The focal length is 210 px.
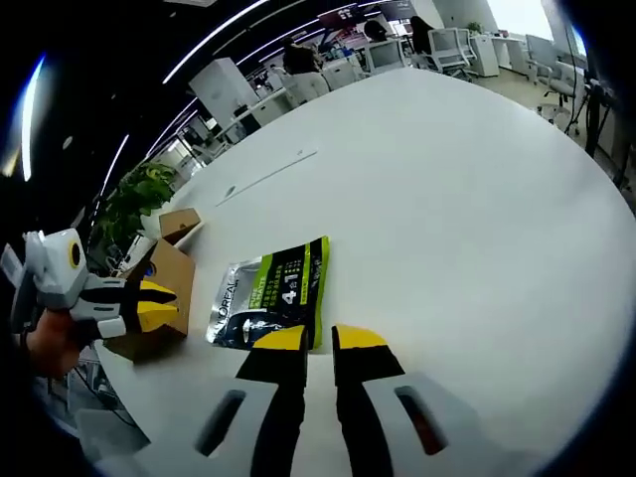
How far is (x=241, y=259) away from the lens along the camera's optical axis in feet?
0.94

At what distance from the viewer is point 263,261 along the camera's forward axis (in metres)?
0.26

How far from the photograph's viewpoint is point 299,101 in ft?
8.23

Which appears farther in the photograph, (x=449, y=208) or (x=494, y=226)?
(x=449, y=208)

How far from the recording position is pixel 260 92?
14.211 feet

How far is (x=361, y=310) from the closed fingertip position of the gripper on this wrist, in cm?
4.3

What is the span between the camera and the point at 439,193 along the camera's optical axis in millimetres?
195

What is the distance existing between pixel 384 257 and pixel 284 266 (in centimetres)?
11.0

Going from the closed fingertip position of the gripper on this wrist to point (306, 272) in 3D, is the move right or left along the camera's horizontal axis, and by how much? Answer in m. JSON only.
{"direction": "left", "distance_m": 0.024}

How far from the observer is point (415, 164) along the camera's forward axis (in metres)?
0.24

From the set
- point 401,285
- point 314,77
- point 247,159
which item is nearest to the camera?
point 401,285

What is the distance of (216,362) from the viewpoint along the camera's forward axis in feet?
0.62

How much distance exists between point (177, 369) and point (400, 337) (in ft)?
0.99

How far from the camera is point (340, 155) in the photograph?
33.8 centimetres

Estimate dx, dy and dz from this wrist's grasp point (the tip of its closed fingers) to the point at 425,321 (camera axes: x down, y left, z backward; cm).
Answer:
(0.9, -6.8, -0.3)

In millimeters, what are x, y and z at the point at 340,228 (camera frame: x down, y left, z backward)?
(-7, -24, -233)

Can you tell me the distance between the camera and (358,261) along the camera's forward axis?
0.637 ft

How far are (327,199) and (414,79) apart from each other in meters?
0.56

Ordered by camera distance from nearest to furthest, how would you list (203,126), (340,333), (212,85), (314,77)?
1. (340,333)
2. (314,77)
3. (212,85)
4. (203,126)

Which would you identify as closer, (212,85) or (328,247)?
(328,247)

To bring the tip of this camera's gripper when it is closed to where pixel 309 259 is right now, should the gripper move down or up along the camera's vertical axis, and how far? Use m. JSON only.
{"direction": "up", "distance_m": 0.029}

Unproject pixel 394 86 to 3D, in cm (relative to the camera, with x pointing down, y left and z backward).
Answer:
(-44.5, -22.6, -48.7)

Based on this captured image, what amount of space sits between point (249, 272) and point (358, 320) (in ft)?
0.51

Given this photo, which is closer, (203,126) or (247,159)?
(247,159)

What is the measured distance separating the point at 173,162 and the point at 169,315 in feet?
20.72

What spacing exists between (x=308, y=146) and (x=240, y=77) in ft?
19.19

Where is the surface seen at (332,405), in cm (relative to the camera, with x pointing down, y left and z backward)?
(13.0, -1.0, -11.9)
